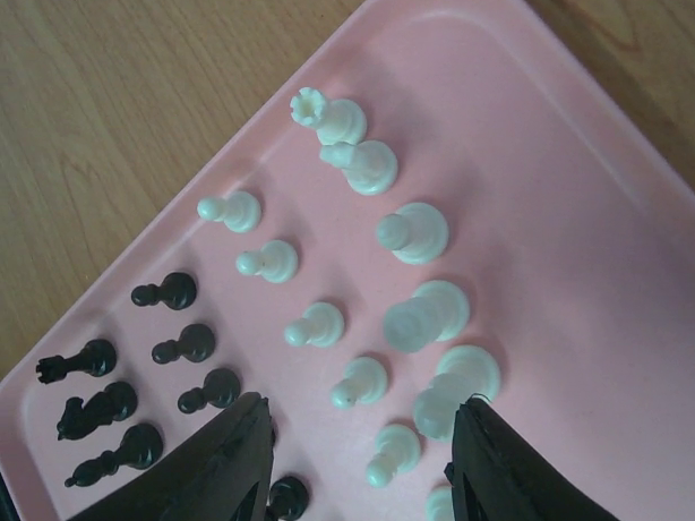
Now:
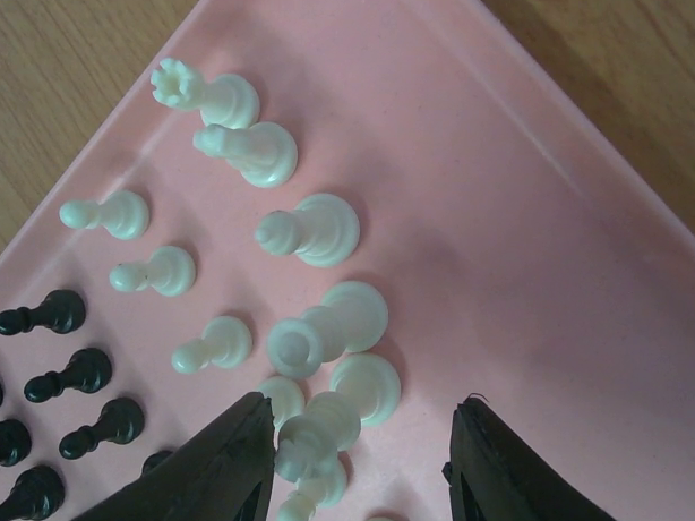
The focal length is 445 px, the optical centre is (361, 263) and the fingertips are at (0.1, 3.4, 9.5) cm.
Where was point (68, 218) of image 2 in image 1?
[204, 211]
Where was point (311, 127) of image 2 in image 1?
[412, 146]
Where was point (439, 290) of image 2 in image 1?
[517, 292]
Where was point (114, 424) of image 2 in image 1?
[218, 389]
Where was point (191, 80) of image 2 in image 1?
[324, 106]
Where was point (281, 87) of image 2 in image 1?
[387, 112]
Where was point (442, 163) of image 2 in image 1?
[524, 182]
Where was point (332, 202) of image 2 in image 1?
[427, 210]
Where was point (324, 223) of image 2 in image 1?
[421, 227]
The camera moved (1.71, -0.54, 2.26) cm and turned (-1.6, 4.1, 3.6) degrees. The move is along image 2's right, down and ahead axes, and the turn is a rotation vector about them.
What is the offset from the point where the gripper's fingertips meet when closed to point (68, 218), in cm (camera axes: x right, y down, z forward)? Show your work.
Same point in image 1: (204, 211)
Lens distortion: small
Corrected for the turn = (204, 211) rotated by (1.6, -4.1, -3.6) degrees = (163, 208)
Disparity in x = 163 - 68 = 95 px
Pixels from centre = 163 - 361 = -198 px
Depth = (focal length · move right - pixels from centre · move ahead) / disparity = (445 · 1.71 - (-198) · 2.26) / 95 = (760.95 - (-447.48)) / 95 = 1208.43 / 95 = 12.7 cm
Right of the camera = (x - centre x) · depth / focal length = (68 - 361) · 12.7 / 445 = -8.4 cm
Down from the camera = (y - centre y) · depth / focal length = (218 - 263) · 12.7 / 445 = -1.3 cm
From the fingertips = (right, down, depth) - fingertips = (-8.4, -1.3, 12.7) - (0.1, 3.4, 9.5) = (-8.5, -4.7, 3.2) cm
Would the fingertips close on that exact spot? no
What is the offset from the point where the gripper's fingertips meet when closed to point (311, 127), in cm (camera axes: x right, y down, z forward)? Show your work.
Same point in image 1: (412, 146)
Lens distortion: small
Corrected for the turn = (412, 146) rotated by (1.6, -4.1, -3.6) degrees = (372, 131)
Disparity in x = 372 - 311 = 61 px
Pixels from centre = 372 - 361 = 11 px
Depth = (focal length · move right - pixels from centre · move ahead) / disparity = (445 · 1.71 - 11 · 2.26) / 61 = (760.95 - 24.86) / 61 = 736.09 / 61 = 12.1 cm
Right of the camera = (x - centre x) · depth / focal length = (311 - 361) · 12.1 / 445 = -1.4 cm
Down from the camera = (y - centre y) · depth / focal length = (127 - 263) · 12.1 / 445 = -3.7 cm
From the fingertips = (right, down, depth) - fingertips = (-1.4, -3.7, 12.1) - (0.1, 3.4, 9.5) = (-1.5, -7.1, 2.6) cm
Would the fingertips close on that exact spot? no
